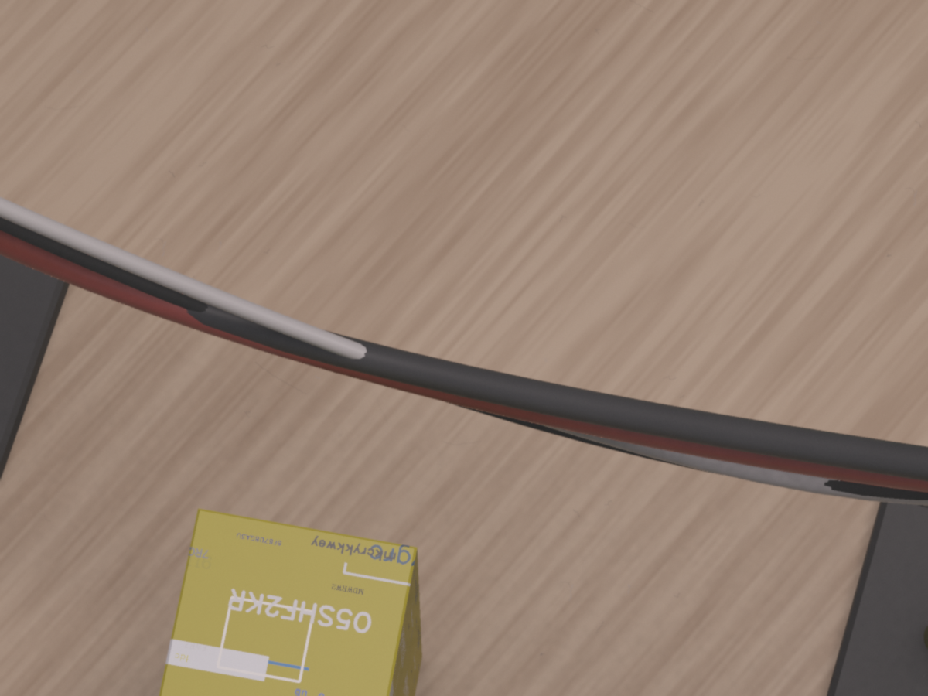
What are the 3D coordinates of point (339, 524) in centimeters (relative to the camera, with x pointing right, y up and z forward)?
(-4.6, -6.5, 121.2)

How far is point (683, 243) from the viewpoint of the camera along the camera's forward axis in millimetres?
1242

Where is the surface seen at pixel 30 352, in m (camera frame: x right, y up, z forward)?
(-0.160, -0.002, 1.214)

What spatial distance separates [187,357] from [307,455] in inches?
2.32

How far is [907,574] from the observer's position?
1192 mm

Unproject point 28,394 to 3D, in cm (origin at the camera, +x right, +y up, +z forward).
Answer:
(-16.2, -1.7, 121.8)

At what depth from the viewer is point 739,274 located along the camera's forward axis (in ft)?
4.064

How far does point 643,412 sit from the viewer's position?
102.0cm

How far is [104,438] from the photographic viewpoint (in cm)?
122.0

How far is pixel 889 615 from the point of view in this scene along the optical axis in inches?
46.76

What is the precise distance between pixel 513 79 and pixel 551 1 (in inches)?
1.38

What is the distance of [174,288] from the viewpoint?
1037 mm

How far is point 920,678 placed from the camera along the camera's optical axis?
1181 mm

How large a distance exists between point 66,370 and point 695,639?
0.836 ft

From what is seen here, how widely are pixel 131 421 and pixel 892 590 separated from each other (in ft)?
0.943

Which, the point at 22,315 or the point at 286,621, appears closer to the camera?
the point at 286,621

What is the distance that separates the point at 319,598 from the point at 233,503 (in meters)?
0.204

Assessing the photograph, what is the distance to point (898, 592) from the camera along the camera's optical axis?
1190 millimetres

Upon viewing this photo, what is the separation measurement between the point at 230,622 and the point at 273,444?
213mm

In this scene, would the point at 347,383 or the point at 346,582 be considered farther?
the point at 347,383

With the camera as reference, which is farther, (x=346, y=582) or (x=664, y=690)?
(x=664, y=690)
